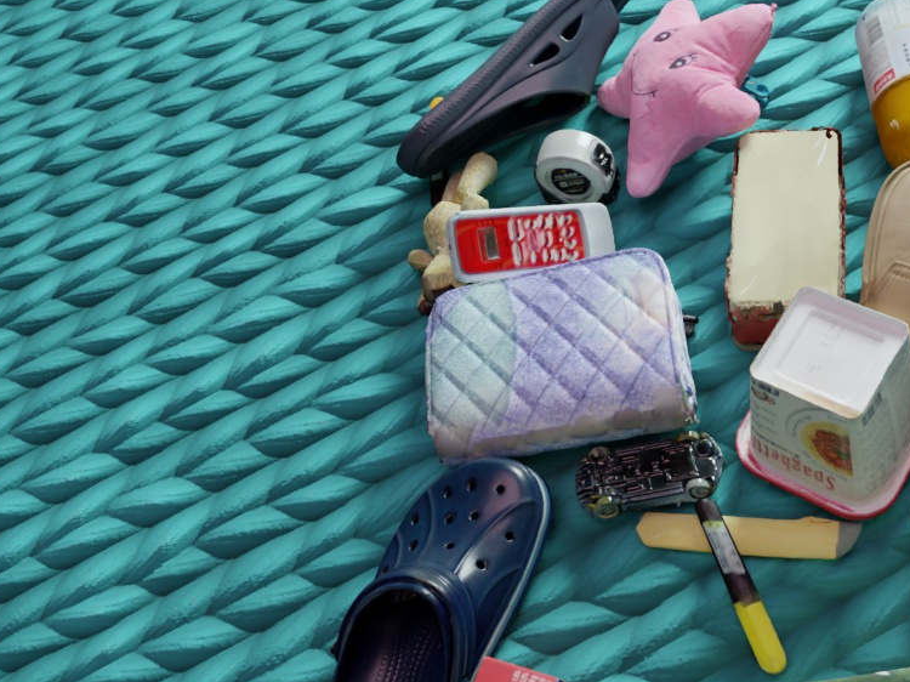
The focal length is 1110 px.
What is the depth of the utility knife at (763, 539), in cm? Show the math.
Edges: (636, 532), (856, 539)
Physical span parallel to the image plane ≈ 14.9 cm
Apparent span = √((856 - 636)² + (539 - 532)²) = 220 px
Depth = focal length · physical span / apparent span = 1110 · 14.9 / 220 = 75.2 cm
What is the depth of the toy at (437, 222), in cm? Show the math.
Edges: (485, 152), (419, 313)
Physical span parallel to the image plane ≈ 14.4 cm
Apparent span = √((485 - 419)² + (313 - 152)²) = 174 px
Depth = focal length · physical span / apparent span = 1110 · 14.4 / 174 = 91.9 cm
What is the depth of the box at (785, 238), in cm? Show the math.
Edges: (758, 130), (758, 349)
Physical span parallel to the image plane ≈ 16.4 cm
Apparent span = 349 - 130 = 219 px
Depth = focal length · physical span / apparent span = 1110 · 16.4 / 219 = 83.1 cm
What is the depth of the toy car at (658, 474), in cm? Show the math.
Edges: (574, 485), (722, 460)
Physical span parallel to the image plane ≈ 10.5 cm
Apparent span = √((722 - 574)² + (485 - 460)²) = 150 px
Depth = focal length · physical span / apparent span = 1110 · 10.5 / 150 = 77.7 cm
